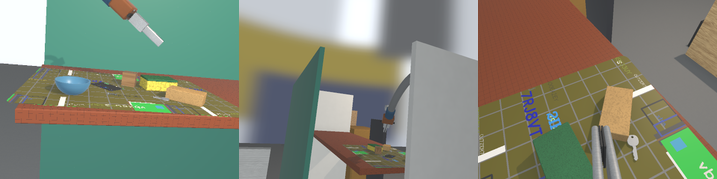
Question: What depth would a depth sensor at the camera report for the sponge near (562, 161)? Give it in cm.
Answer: 22.8 centimeters

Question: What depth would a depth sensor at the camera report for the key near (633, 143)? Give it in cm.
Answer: 27.3 centimeters

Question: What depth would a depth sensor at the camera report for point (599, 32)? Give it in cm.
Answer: 46.8 centimeters

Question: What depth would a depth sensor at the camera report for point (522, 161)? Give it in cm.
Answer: 26.1 centimeters

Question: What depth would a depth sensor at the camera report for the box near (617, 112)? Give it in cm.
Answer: 28.0 centimeters

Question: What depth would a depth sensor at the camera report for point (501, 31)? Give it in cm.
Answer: 48.5 centimeters

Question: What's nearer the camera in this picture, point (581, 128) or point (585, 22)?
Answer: Point (581, 128)

